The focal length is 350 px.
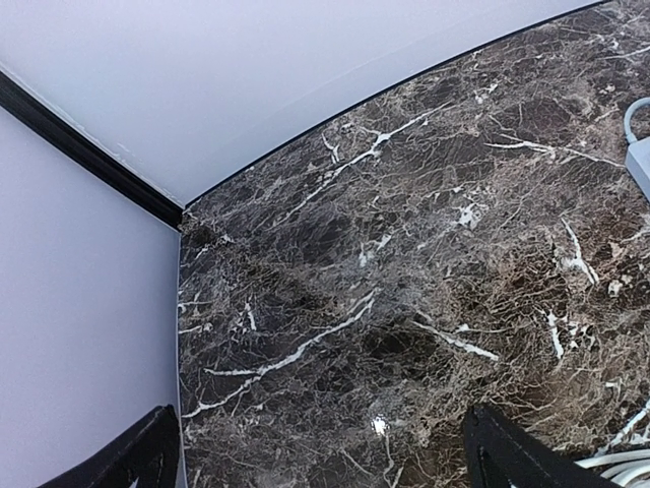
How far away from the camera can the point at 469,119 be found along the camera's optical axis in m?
0.373

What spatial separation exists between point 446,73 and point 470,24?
0.102 m

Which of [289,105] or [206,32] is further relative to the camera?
[289,105]

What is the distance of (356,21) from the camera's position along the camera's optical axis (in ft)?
1.326

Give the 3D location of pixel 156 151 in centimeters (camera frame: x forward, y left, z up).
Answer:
(51.7, 26.2, 15.2)

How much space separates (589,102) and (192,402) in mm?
604

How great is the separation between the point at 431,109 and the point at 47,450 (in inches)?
23.98

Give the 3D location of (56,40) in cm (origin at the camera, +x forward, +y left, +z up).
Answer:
(32.3, 35.3, 27.8)

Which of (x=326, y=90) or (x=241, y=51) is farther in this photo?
(x=326, y=90)

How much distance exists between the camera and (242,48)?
1.353ft

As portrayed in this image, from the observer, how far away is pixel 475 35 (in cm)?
42.7

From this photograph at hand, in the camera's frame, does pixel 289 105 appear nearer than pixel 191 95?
No

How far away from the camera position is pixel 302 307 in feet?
1.220

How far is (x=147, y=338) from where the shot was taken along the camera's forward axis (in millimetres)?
453

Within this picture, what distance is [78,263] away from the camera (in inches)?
15.91

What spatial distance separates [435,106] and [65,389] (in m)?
0.573

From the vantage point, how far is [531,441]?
63 mm
